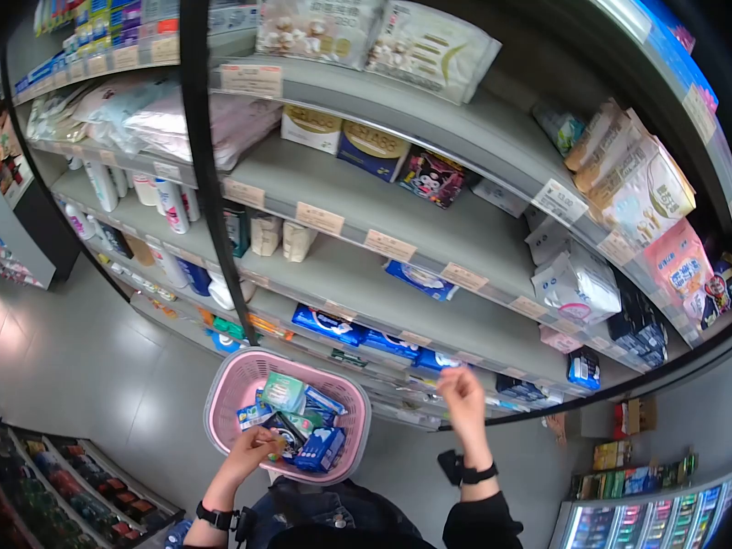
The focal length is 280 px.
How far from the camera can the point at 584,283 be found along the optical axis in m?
0.261

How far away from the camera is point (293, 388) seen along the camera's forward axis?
0.744 metres

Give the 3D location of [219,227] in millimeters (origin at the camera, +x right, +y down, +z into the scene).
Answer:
(-199, -66, 344)

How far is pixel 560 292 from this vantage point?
0.973 ft

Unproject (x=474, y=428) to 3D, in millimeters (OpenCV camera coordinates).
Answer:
(163, 226, 351)

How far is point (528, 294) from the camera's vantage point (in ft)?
1.105

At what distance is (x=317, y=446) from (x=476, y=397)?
47.4cm

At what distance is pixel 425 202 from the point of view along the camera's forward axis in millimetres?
391

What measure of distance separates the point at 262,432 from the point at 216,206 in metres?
0.406

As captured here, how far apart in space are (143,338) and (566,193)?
1695 mm

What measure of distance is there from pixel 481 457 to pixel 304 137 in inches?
21.55

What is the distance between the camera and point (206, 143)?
0.234m

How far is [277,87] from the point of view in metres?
0.188

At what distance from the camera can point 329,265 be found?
20.39 inches

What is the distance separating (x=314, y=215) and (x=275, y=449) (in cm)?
39.5

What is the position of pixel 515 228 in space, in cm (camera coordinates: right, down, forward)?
(24.5, -7.7, 41.3)

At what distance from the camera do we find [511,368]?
492 mm

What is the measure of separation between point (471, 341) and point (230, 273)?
0.446 metres
